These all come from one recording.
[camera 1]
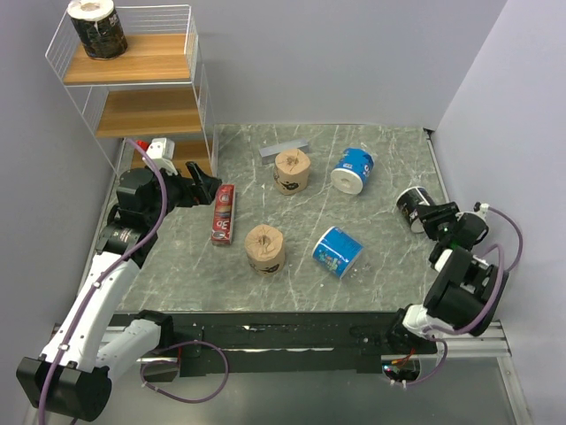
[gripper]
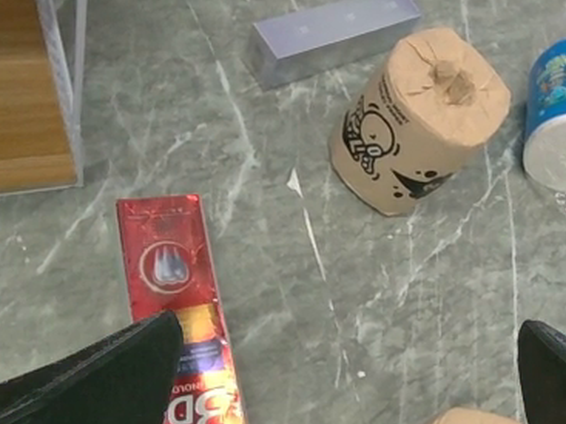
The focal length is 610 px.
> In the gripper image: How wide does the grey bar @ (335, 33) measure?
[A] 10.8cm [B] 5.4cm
[B] 5.4cm
